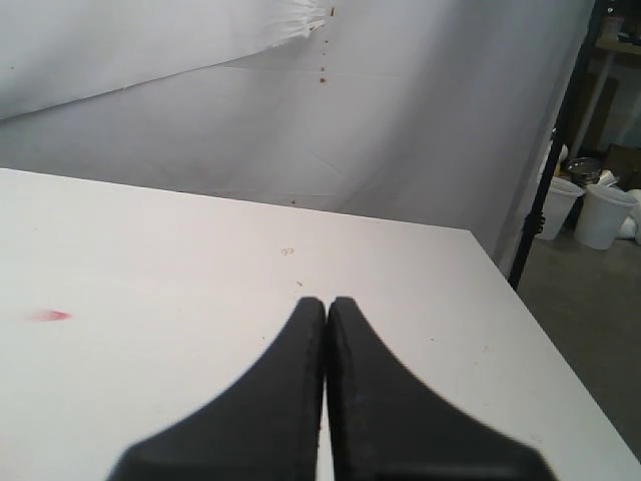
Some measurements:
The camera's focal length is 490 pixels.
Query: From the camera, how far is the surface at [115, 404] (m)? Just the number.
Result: 0.351
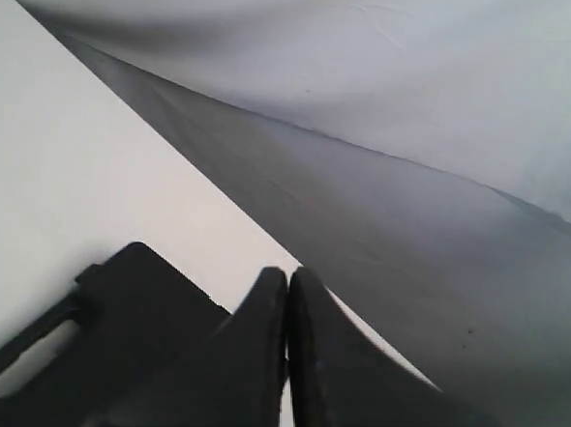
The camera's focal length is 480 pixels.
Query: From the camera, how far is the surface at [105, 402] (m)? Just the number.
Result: 0.393
